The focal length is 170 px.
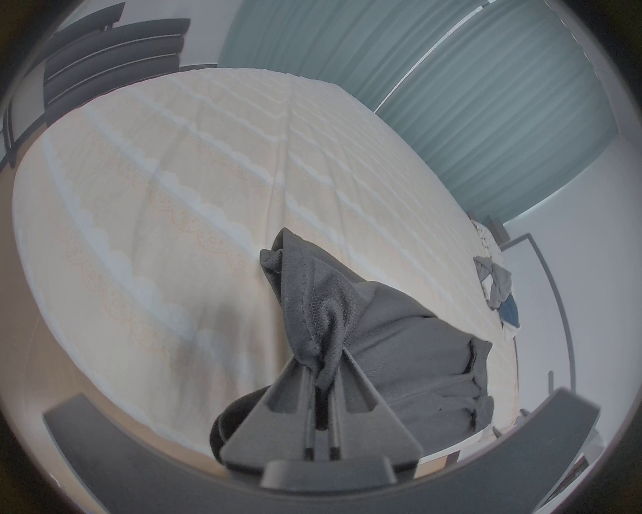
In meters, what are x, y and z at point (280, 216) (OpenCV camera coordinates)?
(-0.038, -0.039, 0.161)

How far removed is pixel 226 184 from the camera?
0.473 ft

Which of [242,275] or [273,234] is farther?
[273,234]

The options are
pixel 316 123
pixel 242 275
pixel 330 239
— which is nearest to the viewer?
pixel 242 275

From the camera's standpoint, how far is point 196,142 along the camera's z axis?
0.14 metres

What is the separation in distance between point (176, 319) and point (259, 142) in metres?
0.22

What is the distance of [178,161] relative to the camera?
0.12m

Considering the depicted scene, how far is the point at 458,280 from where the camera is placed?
1.228 ft

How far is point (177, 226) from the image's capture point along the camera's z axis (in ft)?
0.35

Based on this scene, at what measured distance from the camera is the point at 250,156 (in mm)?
175

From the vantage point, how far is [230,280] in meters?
0.12

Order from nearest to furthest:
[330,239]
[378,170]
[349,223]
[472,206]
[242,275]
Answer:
[242,275] < [330,239] < [349,223] < [378,170] < [472,206]

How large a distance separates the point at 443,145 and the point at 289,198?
1.64 metres

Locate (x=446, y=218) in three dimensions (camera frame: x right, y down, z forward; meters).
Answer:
(0.483, -0.147, 0.565)

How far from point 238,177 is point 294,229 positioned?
0.257 ft

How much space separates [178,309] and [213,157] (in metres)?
0.15

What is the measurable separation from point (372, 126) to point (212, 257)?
0.80 metres

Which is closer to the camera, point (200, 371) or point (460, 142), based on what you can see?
point (200, 371)

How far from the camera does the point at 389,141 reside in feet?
2.07

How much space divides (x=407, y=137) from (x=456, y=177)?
1.927ft

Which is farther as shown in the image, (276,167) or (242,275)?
(276,167)

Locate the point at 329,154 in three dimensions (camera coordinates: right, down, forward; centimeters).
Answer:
(1.7, -17.6, 27.2)

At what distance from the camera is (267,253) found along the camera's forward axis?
0.427ft
